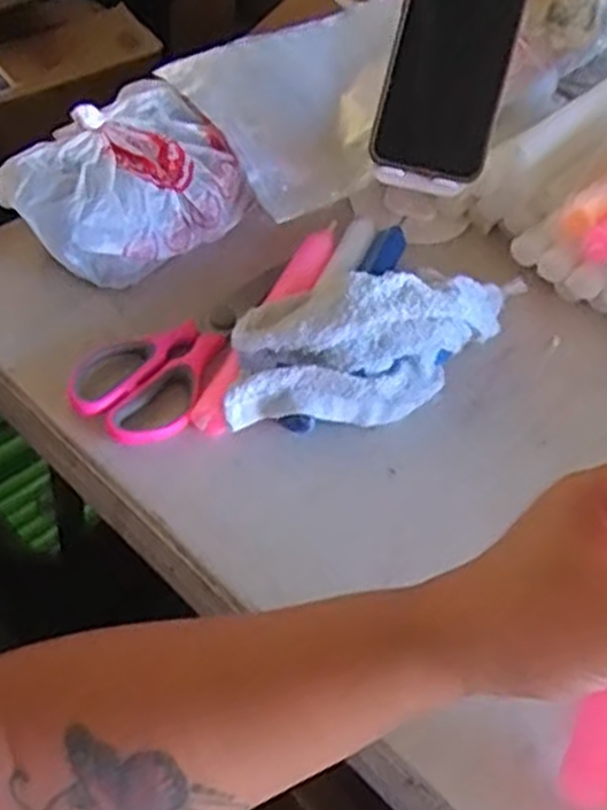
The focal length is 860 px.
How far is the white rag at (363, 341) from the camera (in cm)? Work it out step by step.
Endpoints: (231, 334), (500, 327)
True size ≈ 16.5 cm
Apparent size = √((500 − 231)² + (334 − 327)²) = 269 px
Distance from the camera = focal length × true size / apparent size = 860 × 16.5 / 269 = 52.8 cm
